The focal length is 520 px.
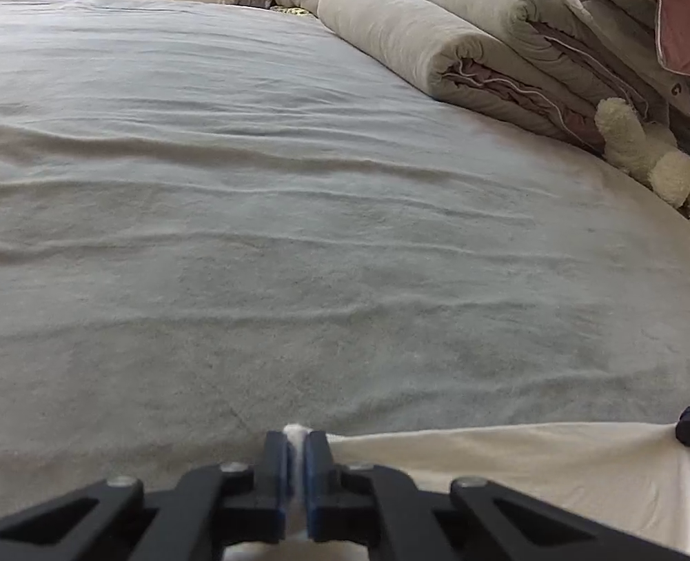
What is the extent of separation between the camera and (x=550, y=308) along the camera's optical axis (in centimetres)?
30.0

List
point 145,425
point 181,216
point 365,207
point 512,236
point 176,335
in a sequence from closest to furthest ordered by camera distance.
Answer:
1. point 145,425
2. point 176,335
3. point 181,216
4. point 365,207
5. point 512,236

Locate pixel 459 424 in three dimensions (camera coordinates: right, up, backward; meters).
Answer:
(0.045, -0.056, -0.193)

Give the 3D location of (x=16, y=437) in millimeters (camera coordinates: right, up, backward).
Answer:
(-100, -47, -129)

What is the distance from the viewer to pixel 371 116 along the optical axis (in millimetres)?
536

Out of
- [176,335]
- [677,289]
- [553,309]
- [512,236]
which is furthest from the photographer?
[677,289]

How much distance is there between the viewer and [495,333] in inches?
10.09

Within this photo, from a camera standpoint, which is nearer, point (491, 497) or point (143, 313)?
point (491, 497)

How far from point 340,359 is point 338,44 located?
0.92m

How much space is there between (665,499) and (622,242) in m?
0.34

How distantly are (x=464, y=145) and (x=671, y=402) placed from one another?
0.37 meters

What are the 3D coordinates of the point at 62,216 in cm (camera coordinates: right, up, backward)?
(-14.2, 3.5, -23.2)

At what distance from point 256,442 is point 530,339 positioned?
166mm

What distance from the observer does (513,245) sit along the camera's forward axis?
0.36m

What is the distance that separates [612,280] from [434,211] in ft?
0.52

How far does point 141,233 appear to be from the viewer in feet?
0.78

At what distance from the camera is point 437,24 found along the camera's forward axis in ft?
2.41

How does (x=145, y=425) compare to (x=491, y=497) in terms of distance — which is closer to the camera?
(x=491, y=497)

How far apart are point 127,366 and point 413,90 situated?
27.28 inches

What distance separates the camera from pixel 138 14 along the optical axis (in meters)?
0.82

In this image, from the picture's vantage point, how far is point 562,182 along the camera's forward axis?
555 mm

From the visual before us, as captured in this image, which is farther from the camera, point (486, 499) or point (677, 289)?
point (677, 289)

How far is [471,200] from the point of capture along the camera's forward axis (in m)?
0.41
